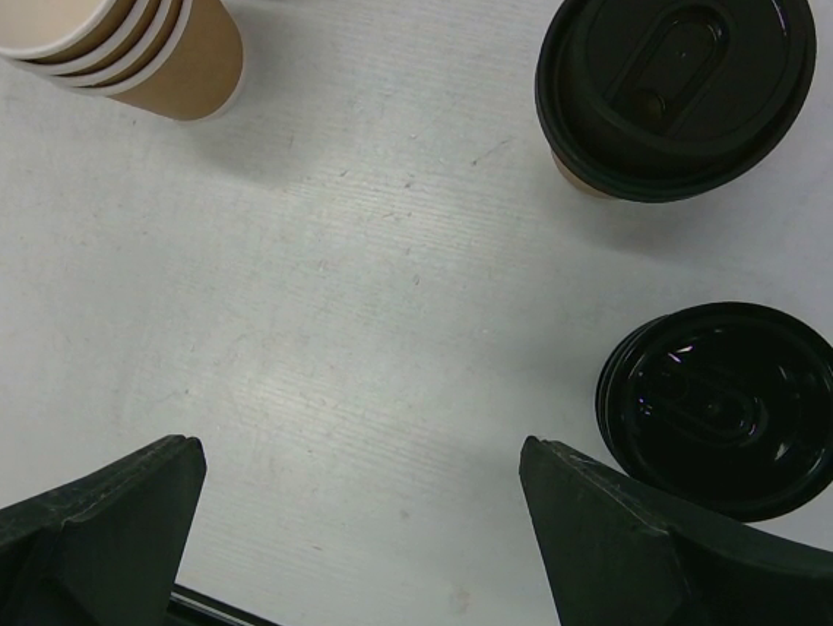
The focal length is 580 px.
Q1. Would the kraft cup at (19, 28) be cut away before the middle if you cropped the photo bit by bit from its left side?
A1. yes

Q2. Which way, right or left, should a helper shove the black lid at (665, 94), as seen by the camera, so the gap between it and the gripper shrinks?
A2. left

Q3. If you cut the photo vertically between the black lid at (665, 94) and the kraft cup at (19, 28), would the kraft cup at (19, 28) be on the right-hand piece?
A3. no

